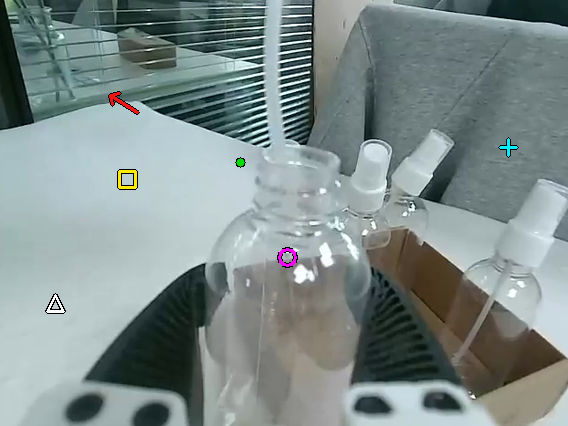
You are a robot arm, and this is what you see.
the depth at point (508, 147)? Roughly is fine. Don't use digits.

forty-two centimetres

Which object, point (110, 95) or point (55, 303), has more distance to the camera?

point (110, 95)

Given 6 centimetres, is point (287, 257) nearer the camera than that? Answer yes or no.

no

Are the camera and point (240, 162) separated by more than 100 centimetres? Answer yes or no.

no

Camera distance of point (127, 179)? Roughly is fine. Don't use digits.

fifty-five centimetres

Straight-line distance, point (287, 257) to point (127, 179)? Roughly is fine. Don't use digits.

fifty centimetres

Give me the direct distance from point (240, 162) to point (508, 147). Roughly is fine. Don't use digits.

thirty-six centimetres

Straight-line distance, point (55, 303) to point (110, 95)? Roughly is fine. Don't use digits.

sixty-one centimetres

